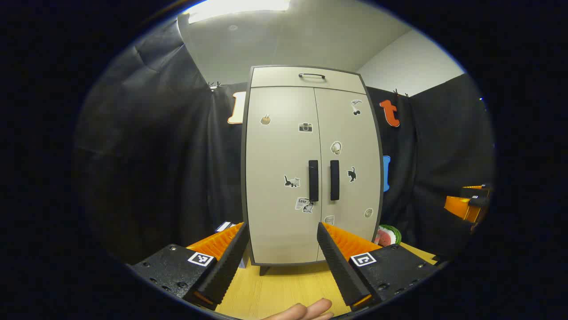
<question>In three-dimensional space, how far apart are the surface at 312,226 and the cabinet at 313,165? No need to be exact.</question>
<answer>The vector from the surface at 312,226 to the cabinet at 313,165 has a length of 10 in.</answer>
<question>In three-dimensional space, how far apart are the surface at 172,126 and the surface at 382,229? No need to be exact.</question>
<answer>The vector from the surface at 172,126 to the surface at 382,229 has a length of 52 in.</answer>
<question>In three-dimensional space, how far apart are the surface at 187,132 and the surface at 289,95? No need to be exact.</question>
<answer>The vector from the surface at 187,132 to the surface at 289,95 has a length of 23 in.</answer>
